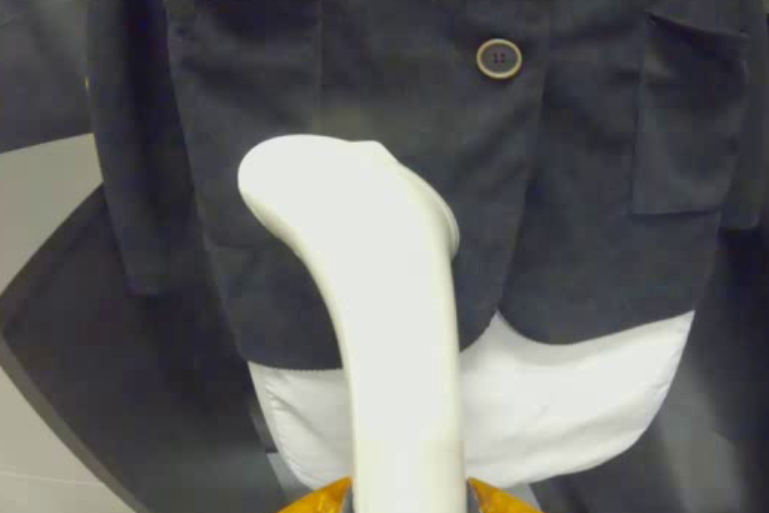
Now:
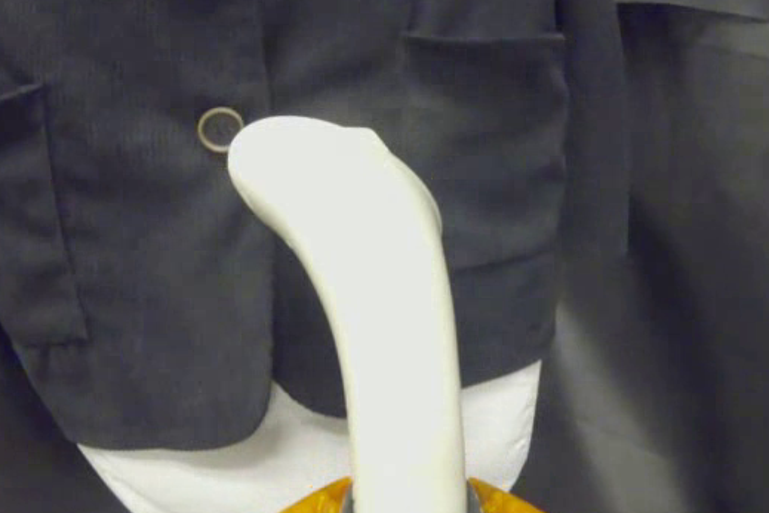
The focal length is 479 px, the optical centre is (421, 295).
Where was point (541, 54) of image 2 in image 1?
[734, 47]
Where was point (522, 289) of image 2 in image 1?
[697, 239]
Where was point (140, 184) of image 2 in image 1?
[413, 92]
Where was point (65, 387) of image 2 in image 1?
[267, 297]
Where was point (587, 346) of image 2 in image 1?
hidden
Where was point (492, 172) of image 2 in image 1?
[693, 137]
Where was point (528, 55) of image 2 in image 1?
[726, 46]
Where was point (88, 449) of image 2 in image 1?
[260, 369]
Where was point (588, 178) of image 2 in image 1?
[743, 156]
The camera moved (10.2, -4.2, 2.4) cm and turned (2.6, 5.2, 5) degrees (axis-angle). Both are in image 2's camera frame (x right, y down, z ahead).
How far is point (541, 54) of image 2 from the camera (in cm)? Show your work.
Same point in image 1: (734, 47)
Lens distortion: too large to triangulate
Depth by eye ~ 21.9 cm
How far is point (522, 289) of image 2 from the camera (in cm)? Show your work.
Same point in image 1: (697, 239)
Lens distortion: too large to triangulate
Depth by eye ~ 28.7 cm
